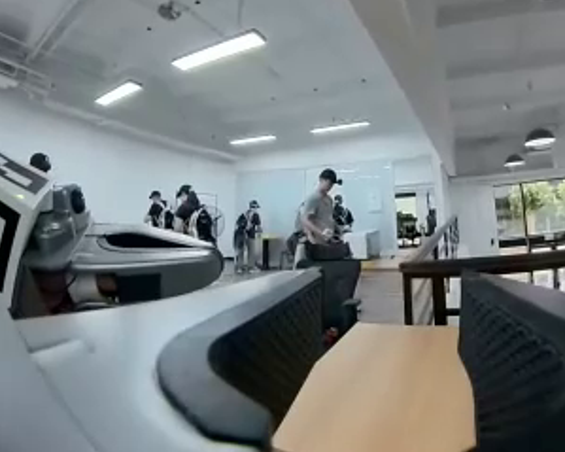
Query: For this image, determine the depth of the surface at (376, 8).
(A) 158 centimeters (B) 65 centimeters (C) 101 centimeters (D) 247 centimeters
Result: (C) 101 centimeters
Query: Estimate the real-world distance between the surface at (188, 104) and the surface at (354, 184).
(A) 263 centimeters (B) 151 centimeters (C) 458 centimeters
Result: (C) 458 centimeters
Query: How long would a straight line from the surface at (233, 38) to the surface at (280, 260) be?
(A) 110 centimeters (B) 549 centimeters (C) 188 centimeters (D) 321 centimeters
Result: (B) 549 centimeters
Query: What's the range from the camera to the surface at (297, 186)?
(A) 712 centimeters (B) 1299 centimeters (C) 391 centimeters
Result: (A) 712 centimeters
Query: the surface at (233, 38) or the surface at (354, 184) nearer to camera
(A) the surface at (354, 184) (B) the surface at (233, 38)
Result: (B) the surface at (233, 38)
